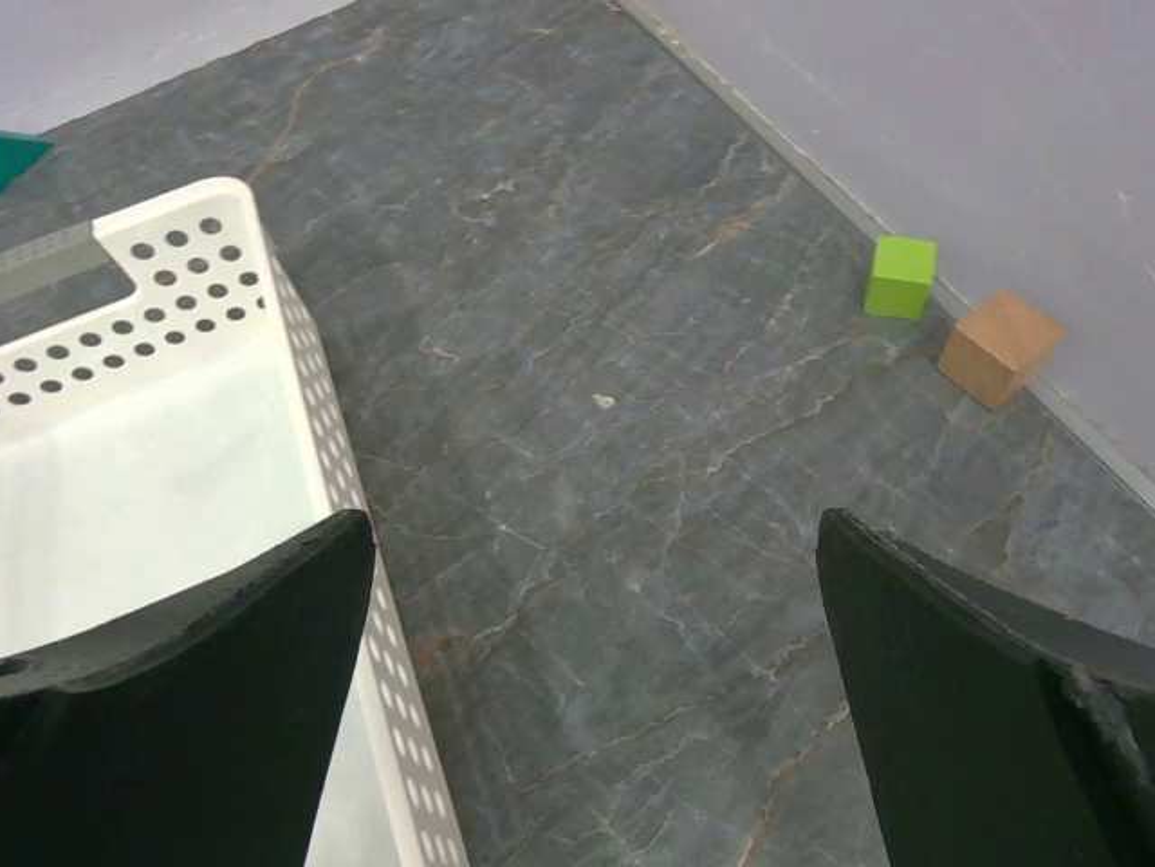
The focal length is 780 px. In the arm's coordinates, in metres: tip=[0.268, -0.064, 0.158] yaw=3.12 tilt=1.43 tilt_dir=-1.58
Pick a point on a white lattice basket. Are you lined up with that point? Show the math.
White lattice basket: pixel (87, 461)
Going straight down, the gripper lands at: (650, 699)
Offset right in the picture ≈ -0.252 m
Offset up in the picture ≈ 0.111 m
Picture right, in the arm's axes = (cos(yaw), sin(yaw)) = (cos(3.12), sin(3.12)) = (-1.000, 0.022)
Picture up, in the arm's axes = (-sin(yaw), cos(yaw)) = (-0.022, -1.000)
Move = offset right × picture right + offset up × picture up = -0.252 × (-1.000, 0.022) + 0.111 × (-0.022, -1.000) = (0.250, -0.117) m
New position = tip + move = (0.268, -0.064) + (0.250, -0.117) = (0.518, -0.181) m
Distance to move = √(0.250² + (-0.117)²) = 0.276 m
Lined up (within 0.02 m)? 0.276 ≥ 0.02, so no
